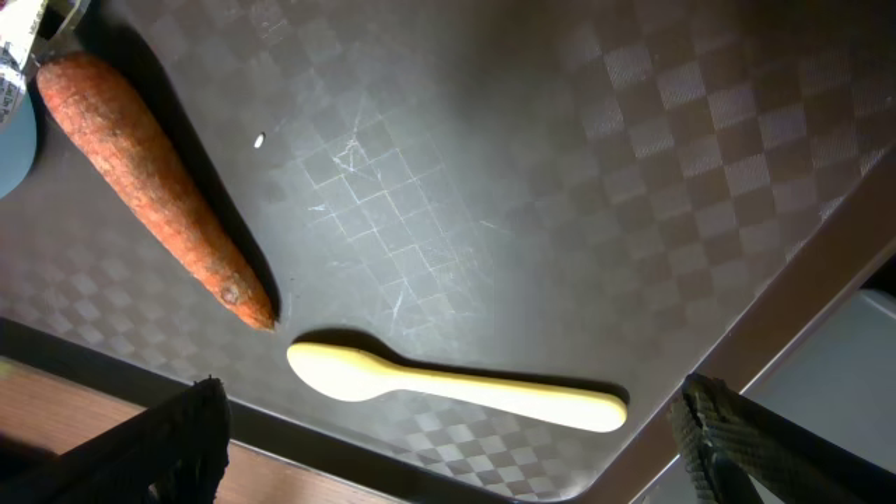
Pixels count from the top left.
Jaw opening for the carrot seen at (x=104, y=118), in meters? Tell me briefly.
The estimated width of the carrot seen at (x=104, y=118) is 0.024 meters.
